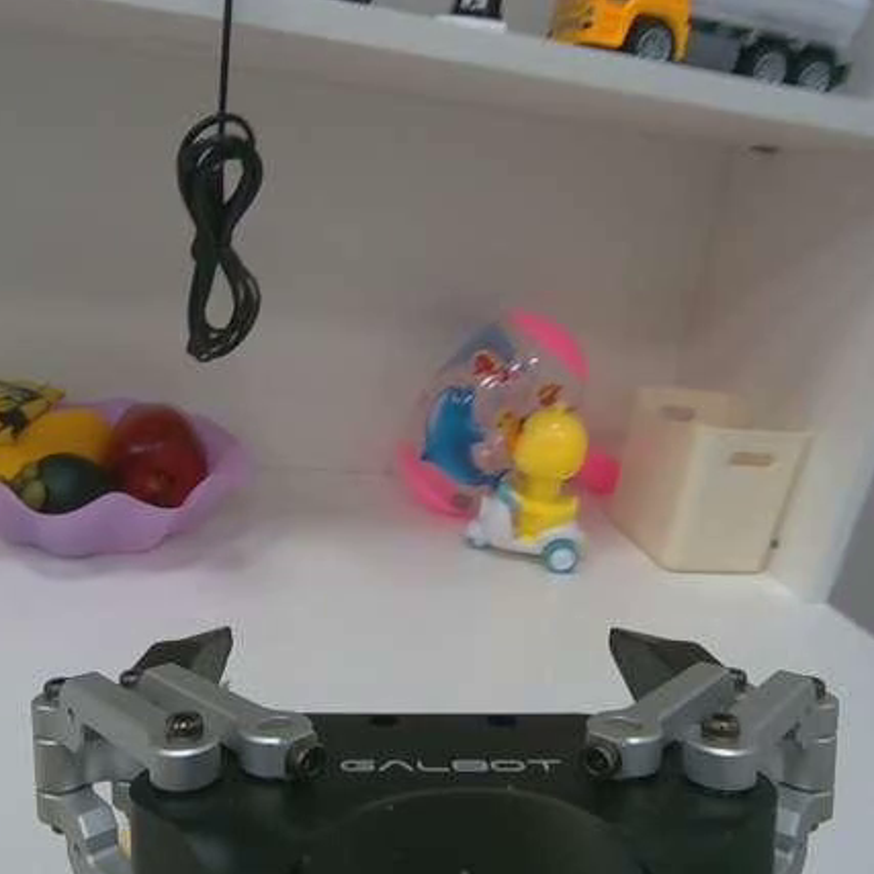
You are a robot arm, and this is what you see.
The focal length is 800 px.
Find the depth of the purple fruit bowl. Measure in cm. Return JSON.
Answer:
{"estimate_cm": 51.4}
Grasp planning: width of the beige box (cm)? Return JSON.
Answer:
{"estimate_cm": 13.5}
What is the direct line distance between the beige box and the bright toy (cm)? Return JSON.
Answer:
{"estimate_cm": 16.0}
